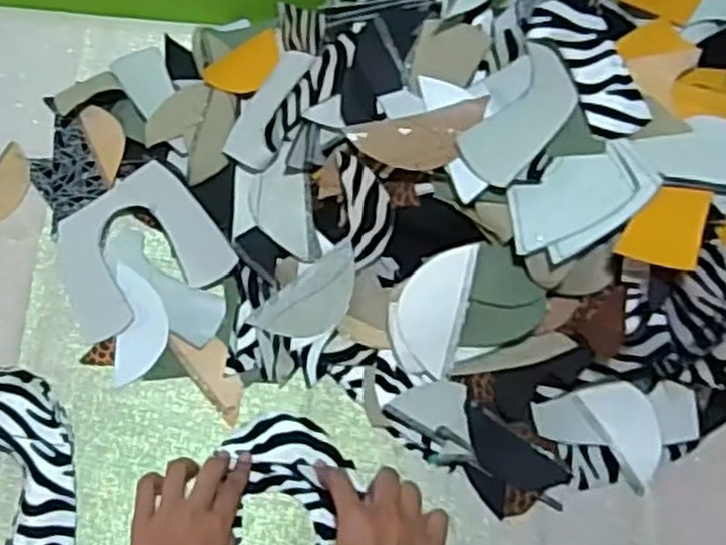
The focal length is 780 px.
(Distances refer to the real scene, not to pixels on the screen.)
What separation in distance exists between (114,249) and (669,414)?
48.4cm

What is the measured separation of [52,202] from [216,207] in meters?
0.162

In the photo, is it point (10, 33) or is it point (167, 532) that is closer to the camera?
point (167, 532)

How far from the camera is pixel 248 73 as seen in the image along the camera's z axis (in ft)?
2.452

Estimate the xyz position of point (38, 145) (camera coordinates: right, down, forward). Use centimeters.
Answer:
(-32.0, -12.4, 71.1)

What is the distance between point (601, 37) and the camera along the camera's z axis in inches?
26.29

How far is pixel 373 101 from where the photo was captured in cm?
66.2

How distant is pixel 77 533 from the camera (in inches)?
23.94

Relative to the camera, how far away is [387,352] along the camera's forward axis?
0.697 meters

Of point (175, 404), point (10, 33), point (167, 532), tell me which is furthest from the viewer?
point (10, 33)

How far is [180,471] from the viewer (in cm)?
59.1

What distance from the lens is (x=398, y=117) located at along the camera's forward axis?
65.6cm

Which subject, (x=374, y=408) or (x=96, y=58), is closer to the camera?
(x=374, y=408)

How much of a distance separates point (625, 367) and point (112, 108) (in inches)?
19.64

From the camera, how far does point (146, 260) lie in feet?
2.269

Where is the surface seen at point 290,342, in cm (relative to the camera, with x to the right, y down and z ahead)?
(-6.7, 6.0, 68.9)

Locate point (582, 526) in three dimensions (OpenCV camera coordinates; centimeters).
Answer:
(16.0, 19.7, 69.6)

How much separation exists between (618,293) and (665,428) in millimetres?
129

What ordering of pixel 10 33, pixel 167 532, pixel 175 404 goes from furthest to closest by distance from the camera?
pixel 10 33, pixel 175 404, pixel 167 532

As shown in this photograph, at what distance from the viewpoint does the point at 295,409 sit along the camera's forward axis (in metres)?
0.682

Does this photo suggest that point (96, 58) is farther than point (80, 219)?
Yes

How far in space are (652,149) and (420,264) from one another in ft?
0.642

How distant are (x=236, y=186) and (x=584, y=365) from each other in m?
0.319
